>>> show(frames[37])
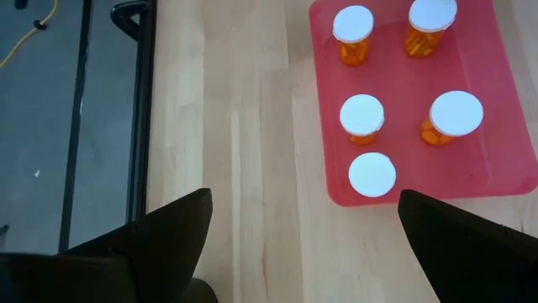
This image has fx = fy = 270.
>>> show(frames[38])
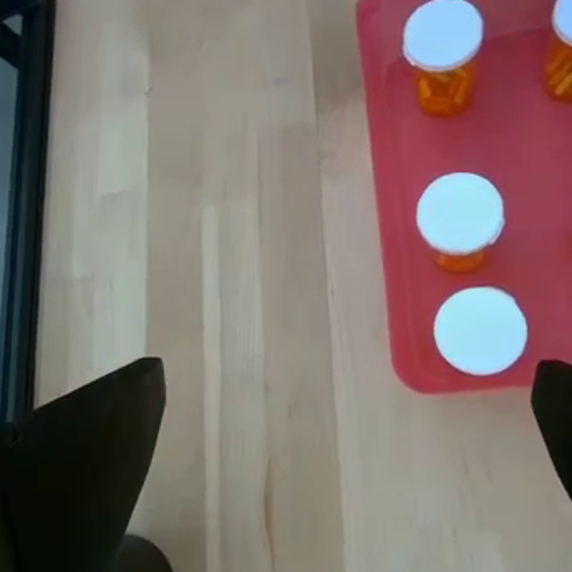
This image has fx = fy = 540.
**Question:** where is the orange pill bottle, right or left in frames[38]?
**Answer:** Right

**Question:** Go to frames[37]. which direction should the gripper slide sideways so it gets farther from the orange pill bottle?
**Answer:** Left

